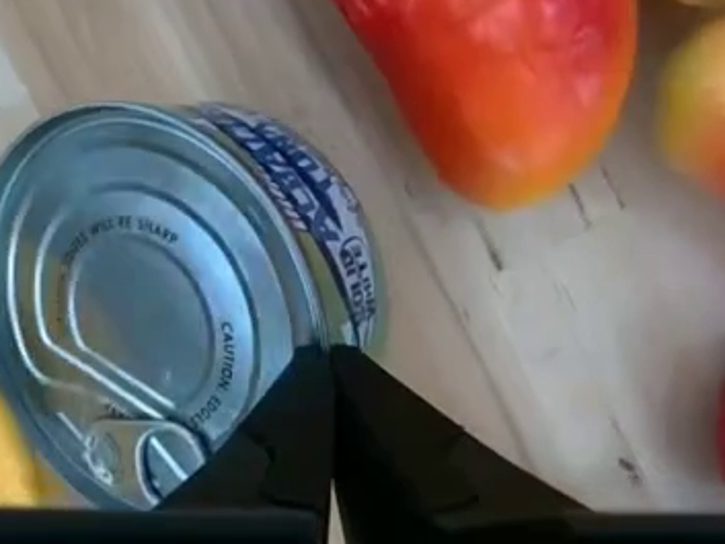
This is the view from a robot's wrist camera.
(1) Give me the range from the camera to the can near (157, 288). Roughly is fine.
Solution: Approximately 12 cm
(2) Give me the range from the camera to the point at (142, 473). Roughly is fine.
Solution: Approximately 12 cm
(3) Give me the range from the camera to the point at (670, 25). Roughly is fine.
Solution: Approximately 18 cm
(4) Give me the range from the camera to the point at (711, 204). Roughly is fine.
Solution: Approximately 19 cm
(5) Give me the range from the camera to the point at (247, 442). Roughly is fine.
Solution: Approximately 7 cm
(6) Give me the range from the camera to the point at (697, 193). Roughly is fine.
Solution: Approximately 19 cm
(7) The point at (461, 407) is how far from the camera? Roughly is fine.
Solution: Approximately 20 cm
